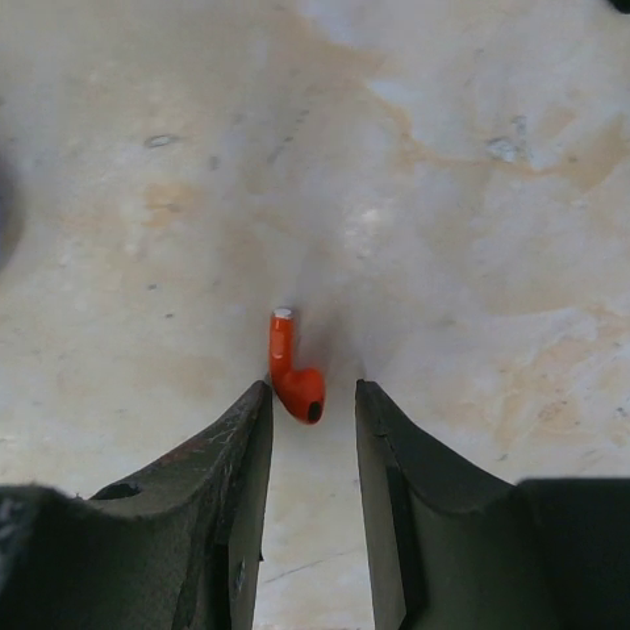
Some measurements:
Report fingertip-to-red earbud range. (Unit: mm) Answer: Approx. 8 millimetres
